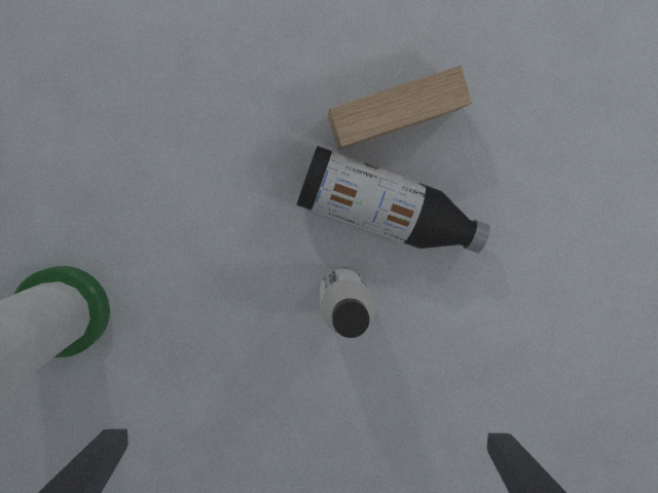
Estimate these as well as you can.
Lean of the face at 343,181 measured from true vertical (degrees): 78
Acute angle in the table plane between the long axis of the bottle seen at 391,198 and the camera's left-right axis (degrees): 20
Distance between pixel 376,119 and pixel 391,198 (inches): 2.8
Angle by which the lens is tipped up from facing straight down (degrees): 7
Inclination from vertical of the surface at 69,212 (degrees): 90
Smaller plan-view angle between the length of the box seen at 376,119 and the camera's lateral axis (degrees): 18
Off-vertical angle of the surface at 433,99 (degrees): 90
